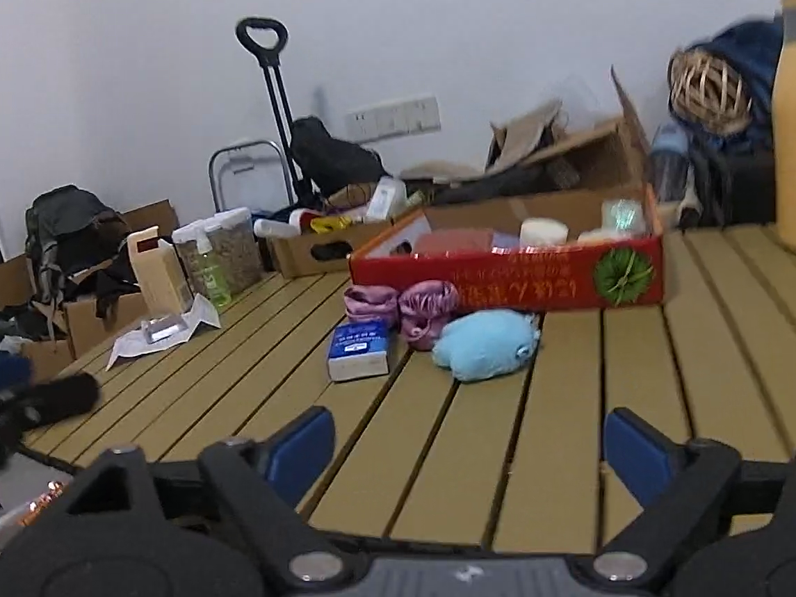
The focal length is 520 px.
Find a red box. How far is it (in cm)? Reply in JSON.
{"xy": [614, 272], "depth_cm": 46.8}
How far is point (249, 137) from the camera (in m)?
1.367
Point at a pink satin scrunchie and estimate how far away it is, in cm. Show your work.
Location: (428, 304)
Edge pixels: (401, 315), (453, 315)
Size in pixels = 453 − 401 = 52 px
True size ≈ 5.0 cm
Depth = focal length × true size ÷ size in pixels = 520 × 5.0 ÷ 52 = 50.0 cm
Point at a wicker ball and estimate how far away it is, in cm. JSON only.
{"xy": [710, 94], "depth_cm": 93.1}
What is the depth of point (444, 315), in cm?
49.5
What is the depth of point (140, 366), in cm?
56.2
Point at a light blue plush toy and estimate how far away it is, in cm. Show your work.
Location: (482, 345)
Edge pixels: (432, 357), (538, 331)
Size in pixels = √((538 − 432)² + (357 − 331)²) = 109 px
True size ≈ 9.1 cm
Depth = focal length × true size ÷ size in pixels = 520 × 9.1 ÷ 109 = 43.4 cm
